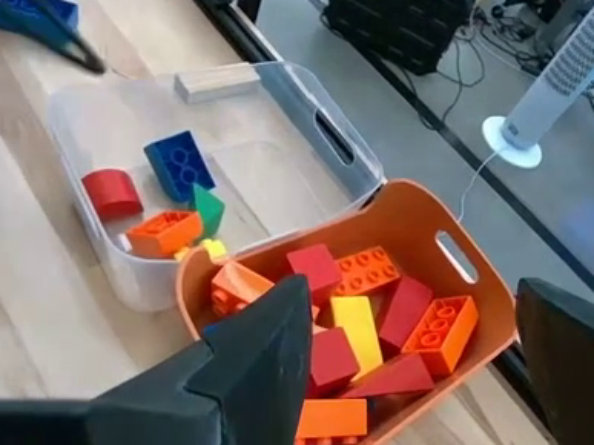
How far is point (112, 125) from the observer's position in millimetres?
432

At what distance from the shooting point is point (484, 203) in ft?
6.38

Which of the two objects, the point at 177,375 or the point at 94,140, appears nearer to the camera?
the point at 177,375

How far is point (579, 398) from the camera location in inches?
2.96

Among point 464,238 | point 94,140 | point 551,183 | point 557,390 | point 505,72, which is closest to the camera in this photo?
point 557,390

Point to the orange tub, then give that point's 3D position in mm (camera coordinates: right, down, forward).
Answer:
(487, 298), at (139, 56, 349)

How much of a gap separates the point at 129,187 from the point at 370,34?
2110 millimetres

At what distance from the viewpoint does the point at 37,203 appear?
1.229ft

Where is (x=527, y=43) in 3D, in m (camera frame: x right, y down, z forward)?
(1.442, -1.125, 2.926)

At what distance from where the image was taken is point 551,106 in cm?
195.1

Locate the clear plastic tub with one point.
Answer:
[335,140]

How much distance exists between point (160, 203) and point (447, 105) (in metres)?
2.10

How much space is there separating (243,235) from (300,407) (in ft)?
1.03

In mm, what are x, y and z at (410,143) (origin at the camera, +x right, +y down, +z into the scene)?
(475, -329, 2030)

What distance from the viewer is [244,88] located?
19.54 inches

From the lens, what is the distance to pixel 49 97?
1.412 feet

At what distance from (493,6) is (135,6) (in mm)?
3071

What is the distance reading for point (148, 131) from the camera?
1.440 ft

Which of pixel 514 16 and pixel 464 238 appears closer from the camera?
pixel 464 238
